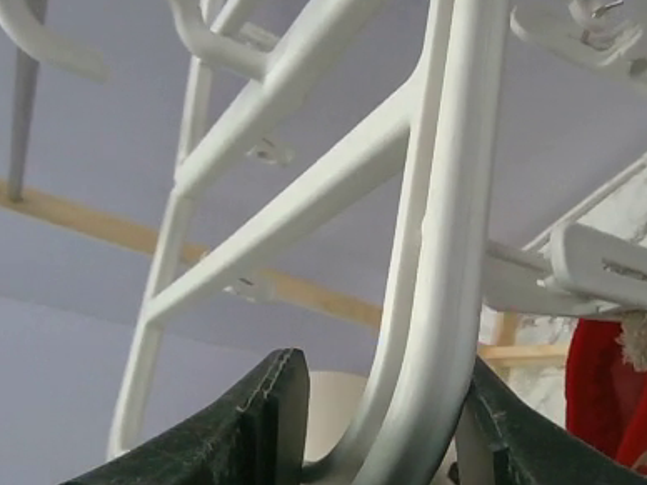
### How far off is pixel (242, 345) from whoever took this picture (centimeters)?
Around 104.7 cm.

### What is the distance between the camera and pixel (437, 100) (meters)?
Around 0.130 m.

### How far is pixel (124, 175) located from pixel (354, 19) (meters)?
Around 0.576 m.

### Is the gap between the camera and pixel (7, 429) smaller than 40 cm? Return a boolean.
False

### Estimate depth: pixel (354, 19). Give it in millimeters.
Around 205 mm.

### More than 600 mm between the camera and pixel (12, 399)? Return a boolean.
True

